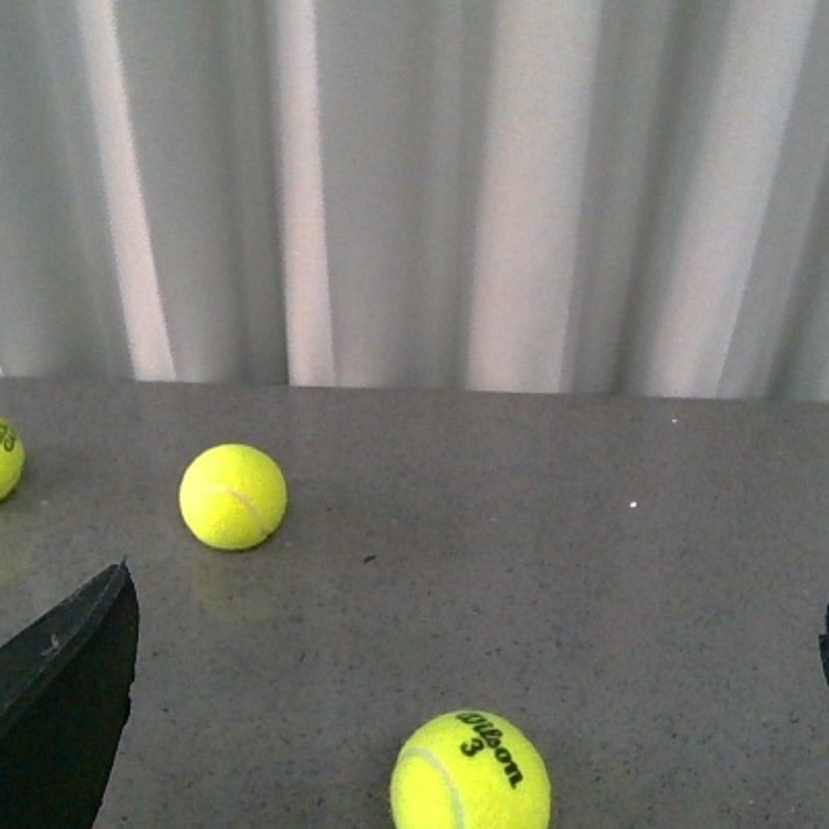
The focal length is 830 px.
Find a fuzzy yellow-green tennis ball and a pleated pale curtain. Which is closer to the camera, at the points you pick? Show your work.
Fuzzy yellow-green tennis ball: pixel (472, 794), depth ~ 32.2 cm
Pleated pale curtain: pixel (420, 129), depth ~ 63.0 cm
Comparison: 32.2 < 63.0
Closer: fuzzy yellow-green tennis ball
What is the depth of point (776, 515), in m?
0.58
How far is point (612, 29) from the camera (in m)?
0.59
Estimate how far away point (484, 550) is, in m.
0.54
